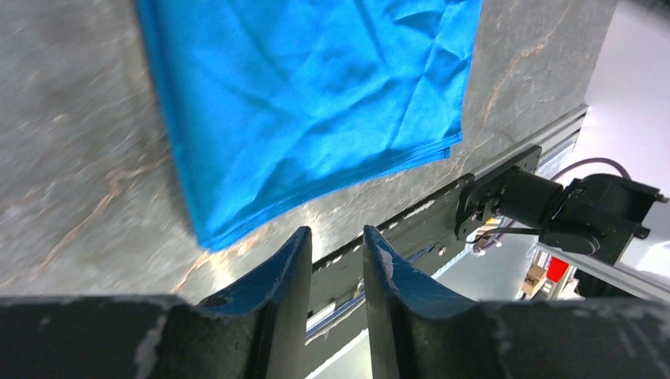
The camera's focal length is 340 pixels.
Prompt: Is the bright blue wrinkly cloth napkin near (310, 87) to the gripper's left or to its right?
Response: left

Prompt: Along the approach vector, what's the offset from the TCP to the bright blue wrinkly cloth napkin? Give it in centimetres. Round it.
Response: about 8 centimetres

